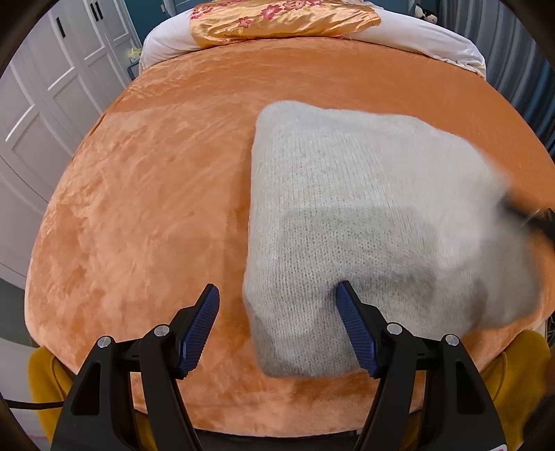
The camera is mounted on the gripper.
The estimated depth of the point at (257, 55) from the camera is 0.468 metres.
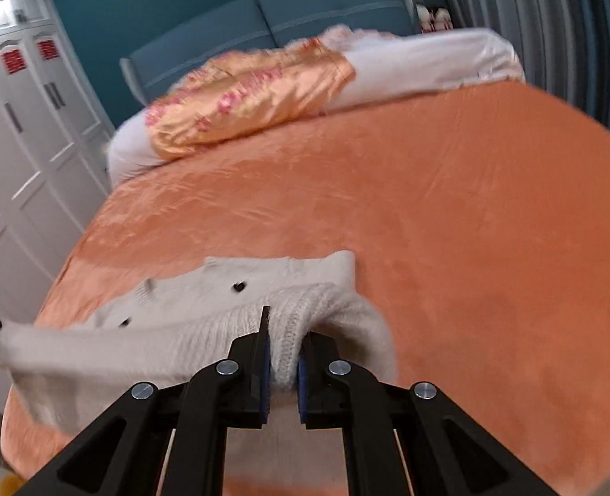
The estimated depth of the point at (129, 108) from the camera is 1.592 metres.
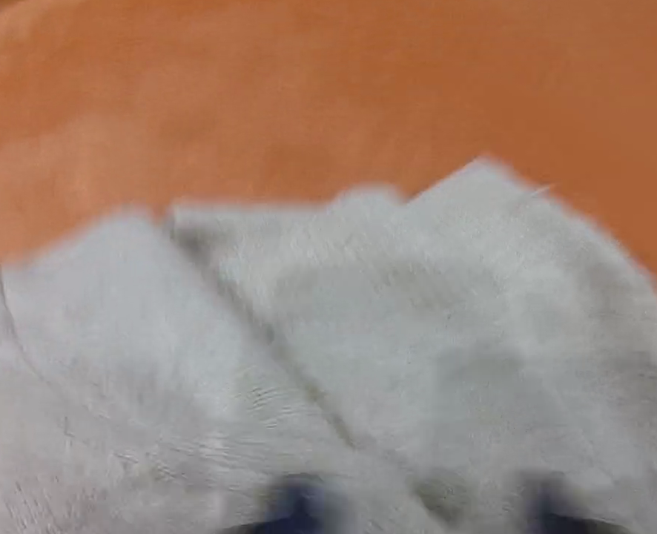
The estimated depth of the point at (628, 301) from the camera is 0.183 metres.
